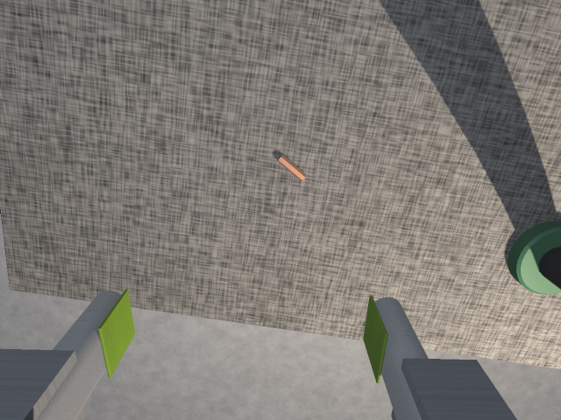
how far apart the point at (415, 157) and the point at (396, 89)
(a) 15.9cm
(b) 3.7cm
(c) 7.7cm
(c) 7.7cm
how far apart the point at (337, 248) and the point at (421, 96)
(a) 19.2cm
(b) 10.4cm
(a) 19.2cm
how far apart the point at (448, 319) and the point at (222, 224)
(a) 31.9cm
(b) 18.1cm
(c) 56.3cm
(a) 31.9cm
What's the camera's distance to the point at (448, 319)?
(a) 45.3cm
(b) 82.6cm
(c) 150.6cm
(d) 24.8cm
(a) 45.3cm
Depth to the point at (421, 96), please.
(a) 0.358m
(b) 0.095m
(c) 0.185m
(a) 0.358m
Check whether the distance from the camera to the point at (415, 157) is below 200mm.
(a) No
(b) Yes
(a) No
